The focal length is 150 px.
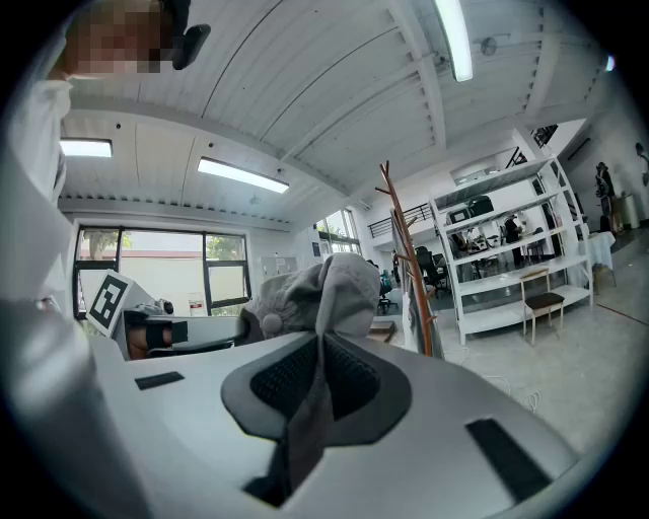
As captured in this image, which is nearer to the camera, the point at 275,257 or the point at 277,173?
the point at 277,173

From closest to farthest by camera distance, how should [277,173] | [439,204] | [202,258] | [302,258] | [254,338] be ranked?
[254,338] → [439,204] → [277,173] → [202,258] → [302,258]

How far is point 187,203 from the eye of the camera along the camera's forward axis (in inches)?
82.47

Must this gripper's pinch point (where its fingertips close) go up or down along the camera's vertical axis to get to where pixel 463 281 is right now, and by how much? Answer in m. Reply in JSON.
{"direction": "down", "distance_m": 0.394}

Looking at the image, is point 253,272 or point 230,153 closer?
point 230,153

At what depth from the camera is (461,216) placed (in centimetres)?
147.1

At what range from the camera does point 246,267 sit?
3.28 m

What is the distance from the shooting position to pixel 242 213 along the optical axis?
3.05 meters

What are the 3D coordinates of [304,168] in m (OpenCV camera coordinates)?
(-0.281, -1.299, 2.058)

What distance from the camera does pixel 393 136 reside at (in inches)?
68.54

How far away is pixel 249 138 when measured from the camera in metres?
1.41

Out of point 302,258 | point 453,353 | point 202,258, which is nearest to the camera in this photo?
point 453,353

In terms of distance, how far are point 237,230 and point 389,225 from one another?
6.81 meters

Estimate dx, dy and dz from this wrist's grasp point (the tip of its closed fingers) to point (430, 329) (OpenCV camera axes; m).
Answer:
(0.564, 0.329, 0.551)

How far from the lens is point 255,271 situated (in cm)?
322.8

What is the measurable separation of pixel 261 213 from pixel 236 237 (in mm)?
820

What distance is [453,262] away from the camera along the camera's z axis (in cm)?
145.1

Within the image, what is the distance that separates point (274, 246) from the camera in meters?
3.76

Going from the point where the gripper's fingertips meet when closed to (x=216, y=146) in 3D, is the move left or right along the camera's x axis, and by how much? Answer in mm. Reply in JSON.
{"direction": "left", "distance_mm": 1271}

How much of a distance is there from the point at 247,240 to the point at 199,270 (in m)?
1.22

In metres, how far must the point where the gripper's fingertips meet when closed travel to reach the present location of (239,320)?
0.09

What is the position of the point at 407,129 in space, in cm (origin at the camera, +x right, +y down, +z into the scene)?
(116.3, -178.4, 160.3)

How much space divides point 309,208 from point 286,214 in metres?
0.60

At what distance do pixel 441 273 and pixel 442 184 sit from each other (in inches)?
201.32

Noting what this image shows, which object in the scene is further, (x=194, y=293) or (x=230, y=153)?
(x=194, y=293)

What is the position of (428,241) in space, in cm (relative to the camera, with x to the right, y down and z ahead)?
(523.2, -75.6, 675.2)

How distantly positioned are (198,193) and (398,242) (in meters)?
2.92
